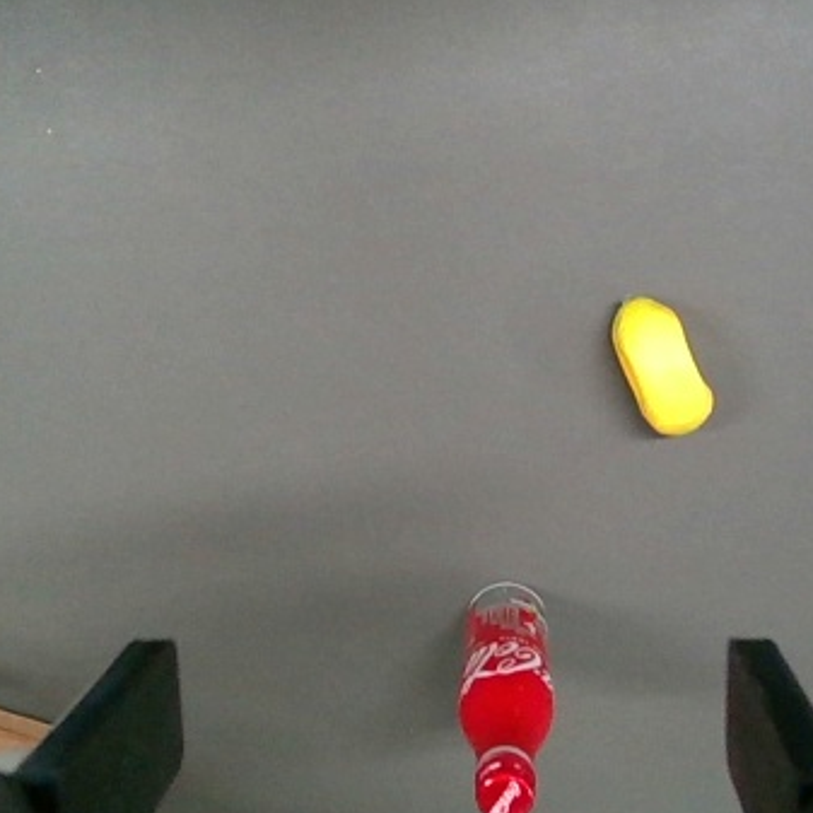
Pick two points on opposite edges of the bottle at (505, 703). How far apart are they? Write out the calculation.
Actual size ~ 5.1 cm
Opposite edges: (459, 703), (553, 703)
Apparent size = 553 - 459 = 94 px
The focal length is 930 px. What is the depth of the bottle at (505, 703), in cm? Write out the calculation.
Depth = focal length * actual size / apparent size = 930 * 5.1 / 94 = 50.5 cm
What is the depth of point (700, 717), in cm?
62.1
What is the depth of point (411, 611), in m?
0.608
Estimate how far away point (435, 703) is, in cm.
61.7
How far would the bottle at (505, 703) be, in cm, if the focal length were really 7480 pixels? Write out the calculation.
Depth = focal length * actual size / apparent size = 7480 * 5.1 / 94 = 405.8 cm
